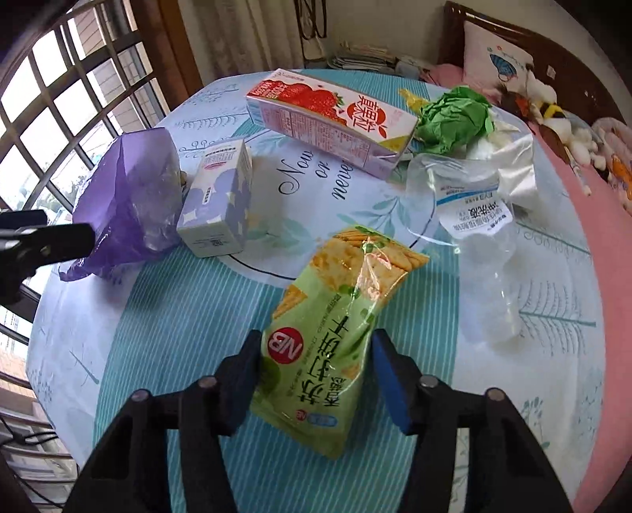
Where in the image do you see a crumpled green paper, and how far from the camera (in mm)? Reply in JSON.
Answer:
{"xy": [454, 118], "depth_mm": 131}

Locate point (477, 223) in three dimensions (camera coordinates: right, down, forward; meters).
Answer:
(0.098, -0.029, 0.122)

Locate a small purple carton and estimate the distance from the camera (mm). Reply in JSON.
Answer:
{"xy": [219, 201], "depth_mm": 134}

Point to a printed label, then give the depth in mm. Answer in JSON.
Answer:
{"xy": [474, 205], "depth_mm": 126}

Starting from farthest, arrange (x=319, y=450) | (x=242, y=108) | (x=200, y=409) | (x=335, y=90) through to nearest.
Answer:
1. (x=242, y=108)
2. (x=335, y=90)
3. (x=319, y=450)
4. (x=200, y=409)

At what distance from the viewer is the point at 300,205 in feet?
0.57

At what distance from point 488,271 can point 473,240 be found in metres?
0.02

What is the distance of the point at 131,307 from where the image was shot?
143mm

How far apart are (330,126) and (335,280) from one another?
0.377 ft

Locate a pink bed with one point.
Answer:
(608, 237)

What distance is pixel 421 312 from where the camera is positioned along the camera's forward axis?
131 mm

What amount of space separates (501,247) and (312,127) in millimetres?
157

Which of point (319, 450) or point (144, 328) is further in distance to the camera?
point (144, 328)

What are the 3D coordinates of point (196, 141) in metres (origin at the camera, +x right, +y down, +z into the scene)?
(-0.148, -0.161, 0.240)

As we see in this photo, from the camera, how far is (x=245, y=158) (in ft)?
0.56

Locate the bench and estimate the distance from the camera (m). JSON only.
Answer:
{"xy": [158, 336], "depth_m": 0.133}

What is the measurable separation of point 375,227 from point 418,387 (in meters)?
0.11

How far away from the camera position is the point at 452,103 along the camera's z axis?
0.417 ft

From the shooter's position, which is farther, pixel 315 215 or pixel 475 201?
pixel 315 215

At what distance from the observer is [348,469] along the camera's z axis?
9.4 cm

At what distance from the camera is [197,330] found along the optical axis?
13.4 centimetres

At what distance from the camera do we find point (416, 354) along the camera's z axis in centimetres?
12.0

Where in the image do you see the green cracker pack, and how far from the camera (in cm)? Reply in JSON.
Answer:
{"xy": [336, 336], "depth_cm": 10.8}
